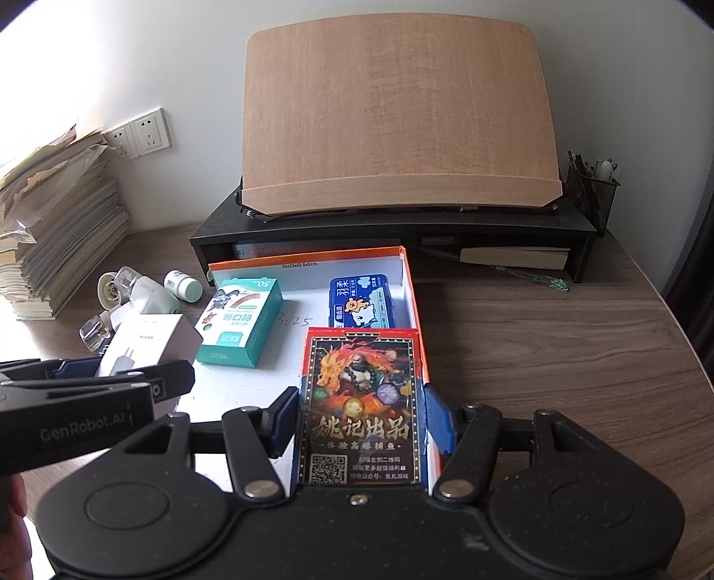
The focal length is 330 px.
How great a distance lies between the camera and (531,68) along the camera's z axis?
29.6cm

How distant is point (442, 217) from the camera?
33.7cm

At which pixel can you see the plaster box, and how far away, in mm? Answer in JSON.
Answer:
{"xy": [241, 326], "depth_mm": 304}

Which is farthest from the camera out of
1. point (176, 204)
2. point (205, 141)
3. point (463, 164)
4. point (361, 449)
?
point (176, 204)

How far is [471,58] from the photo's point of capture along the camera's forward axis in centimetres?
30.4

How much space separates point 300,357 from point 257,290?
0.09m

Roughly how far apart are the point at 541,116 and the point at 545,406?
33.5cm

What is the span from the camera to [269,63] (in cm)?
33.0

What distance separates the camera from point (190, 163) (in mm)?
515

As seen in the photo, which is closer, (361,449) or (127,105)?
(361,449)

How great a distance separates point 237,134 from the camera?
0.48m

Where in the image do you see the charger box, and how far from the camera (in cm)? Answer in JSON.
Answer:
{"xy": [152, 348], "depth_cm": 15.4}

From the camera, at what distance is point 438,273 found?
0.39 meters

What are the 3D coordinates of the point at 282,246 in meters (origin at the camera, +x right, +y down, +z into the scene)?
(-0.095, -0.083, 0.401)

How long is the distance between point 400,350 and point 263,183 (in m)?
0.31

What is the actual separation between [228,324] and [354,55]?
0.35m

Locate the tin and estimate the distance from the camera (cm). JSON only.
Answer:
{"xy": [362, 301], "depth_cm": 31.1}

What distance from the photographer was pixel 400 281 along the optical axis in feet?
1.21

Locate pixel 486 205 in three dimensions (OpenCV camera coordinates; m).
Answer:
(0.141, -0.119, 0.335)

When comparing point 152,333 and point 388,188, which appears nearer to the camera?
point 152,333
